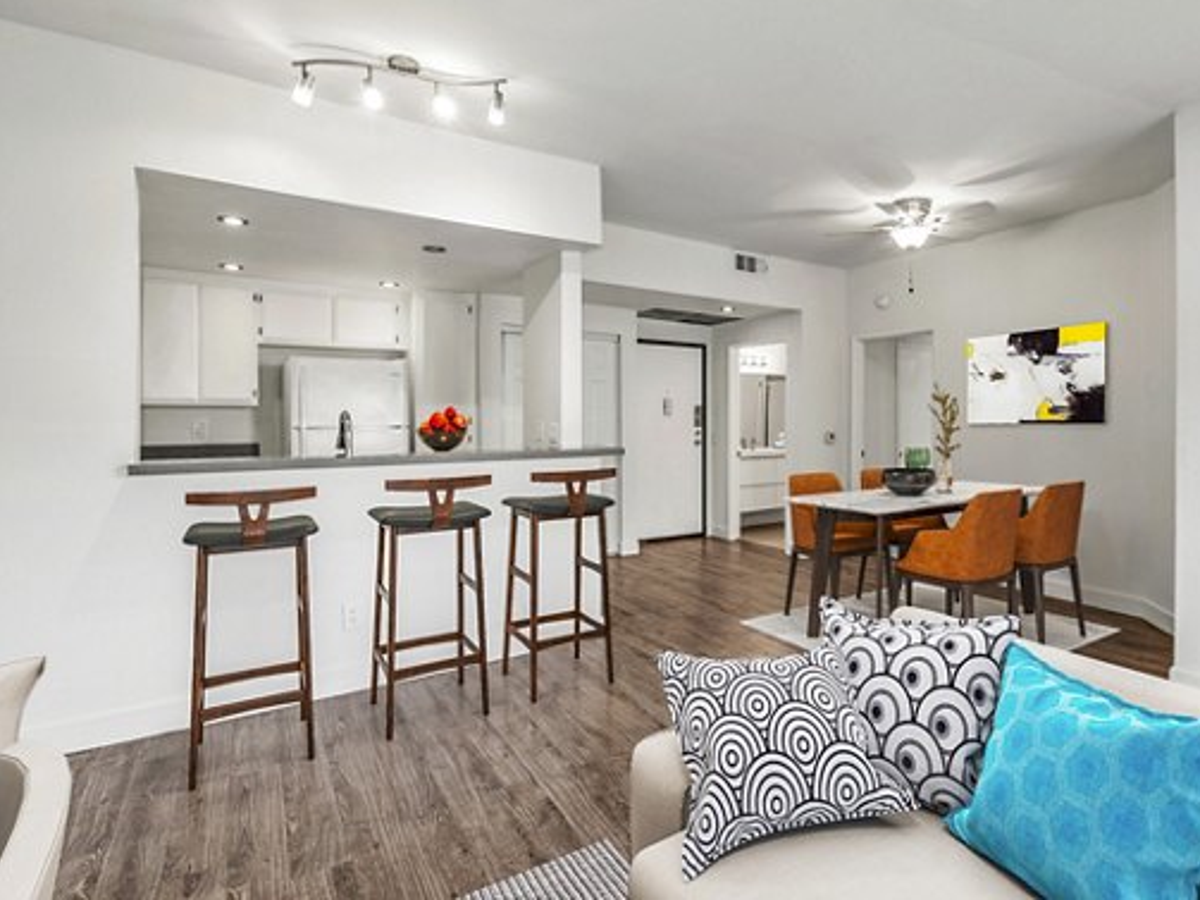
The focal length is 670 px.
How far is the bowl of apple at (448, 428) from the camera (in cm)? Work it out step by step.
Edge pixels: (417, 428), (470, 428)
Actual size: about 27.4 cm
Size in pixels = 470 - 417 = 53 px
Distance from the camera = focal length * actual size / size in pixels = 670 * 27.4 / 53 = 346.4 cm
